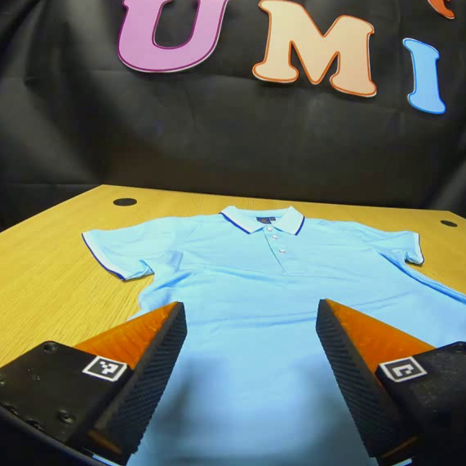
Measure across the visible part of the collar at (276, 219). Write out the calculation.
Actual size ≈ 14.9 cm
Opposite edges: (228, 219), (303, 220)
Size in the image = √((303 - 228)² + (220 - 219)²) = 75 px
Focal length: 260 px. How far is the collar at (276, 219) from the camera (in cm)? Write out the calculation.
Distance = focal length × actual size / size in the image = 260 × 14.9 / 75 = 51.7 cm
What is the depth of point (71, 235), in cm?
32.8
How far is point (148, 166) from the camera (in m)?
0.620
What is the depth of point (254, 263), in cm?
33.0
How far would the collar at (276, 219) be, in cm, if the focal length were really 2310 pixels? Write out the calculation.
Distance = focal length × actual size / size in the image = 2310 × 14.9 / 75 = 458.9 cm
